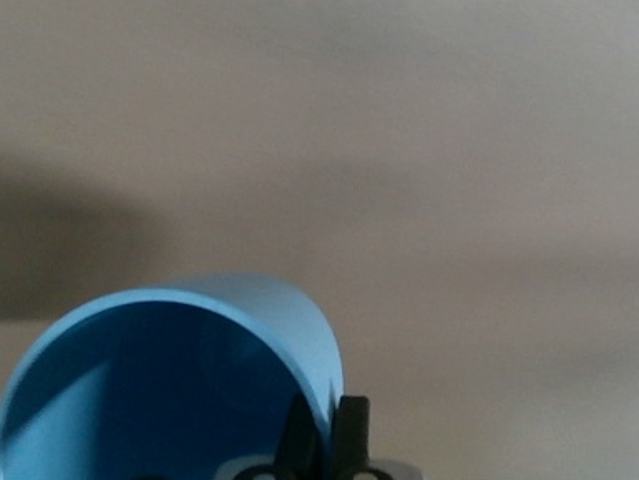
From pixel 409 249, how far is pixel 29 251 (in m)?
0.191

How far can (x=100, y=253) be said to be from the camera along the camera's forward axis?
0.285 m

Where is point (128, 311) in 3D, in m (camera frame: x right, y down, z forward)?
(-0.053, 0.020, 0.184)

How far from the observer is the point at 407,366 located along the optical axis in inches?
16.02

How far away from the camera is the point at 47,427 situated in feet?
0.522

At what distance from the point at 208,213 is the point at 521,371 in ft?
0.927

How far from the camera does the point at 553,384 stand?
0.494 metres

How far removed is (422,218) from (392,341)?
8.3 cm

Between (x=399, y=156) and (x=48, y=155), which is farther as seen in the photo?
(x=399, y=156)

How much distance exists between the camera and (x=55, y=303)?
0.288 m

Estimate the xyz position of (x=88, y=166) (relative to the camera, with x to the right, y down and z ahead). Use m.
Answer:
(-0.092, -0.030, 0.265)

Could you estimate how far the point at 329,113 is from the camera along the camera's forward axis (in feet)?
0.976

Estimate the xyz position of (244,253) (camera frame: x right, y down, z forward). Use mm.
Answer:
(-36, 6, 315)

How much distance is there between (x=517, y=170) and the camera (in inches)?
14.45

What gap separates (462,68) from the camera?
31.7cm

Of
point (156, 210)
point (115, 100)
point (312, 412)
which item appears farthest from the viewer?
point (156, 210)

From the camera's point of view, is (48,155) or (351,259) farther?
(351,259)

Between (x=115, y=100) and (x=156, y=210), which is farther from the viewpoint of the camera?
(x=156, y=210)

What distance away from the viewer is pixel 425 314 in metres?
0.391

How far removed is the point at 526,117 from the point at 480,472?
0.973 feet

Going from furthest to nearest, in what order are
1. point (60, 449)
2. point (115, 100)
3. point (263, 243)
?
point (263, 243), point (115, 100), point (60, 449)

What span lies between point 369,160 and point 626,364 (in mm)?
346

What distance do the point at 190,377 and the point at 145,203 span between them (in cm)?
9.2
